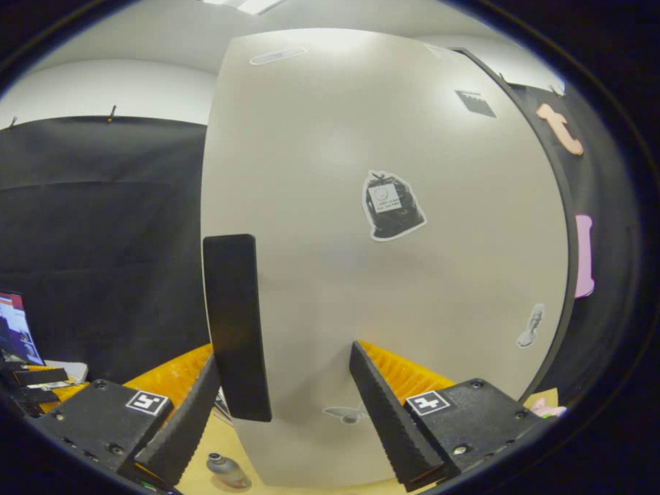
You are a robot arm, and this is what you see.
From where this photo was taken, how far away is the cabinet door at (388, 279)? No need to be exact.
15 cm
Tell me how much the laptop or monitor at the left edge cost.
Can't tell from the photo.
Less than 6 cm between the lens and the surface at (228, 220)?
no
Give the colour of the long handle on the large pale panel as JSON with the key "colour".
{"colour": "black"}
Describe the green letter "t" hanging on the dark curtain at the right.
The letter is pinkish-orange, not green.
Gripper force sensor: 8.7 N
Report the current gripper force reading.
The gripper force sensor reads 8.7 N.
